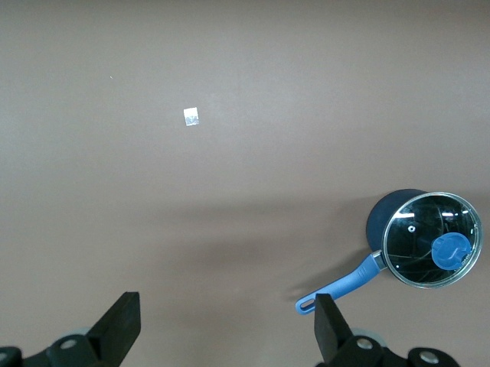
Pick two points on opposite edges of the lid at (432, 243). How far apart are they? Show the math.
Real span ≈ 16.9 cm
Edge pixels: (430, 287), (435, 193)
Apparent span = sqrt((435 - 430)^2 + (287 - 193)^2) = 94 px
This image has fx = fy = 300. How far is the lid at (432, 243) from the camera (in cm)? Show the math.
Depth = focal length * real span / apparent span = 300 * 16.9 / 94 = 53.9 cm
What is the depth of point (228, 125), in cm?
55.1
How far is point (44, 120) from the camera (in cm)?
54.5
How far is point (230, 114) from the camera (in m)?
0.548
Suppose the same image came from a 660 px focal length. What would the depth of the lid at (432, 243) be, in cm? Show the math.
Depth = focal length * real span / apparent span = 660 * 16.9 / 94 = 118.7 cm
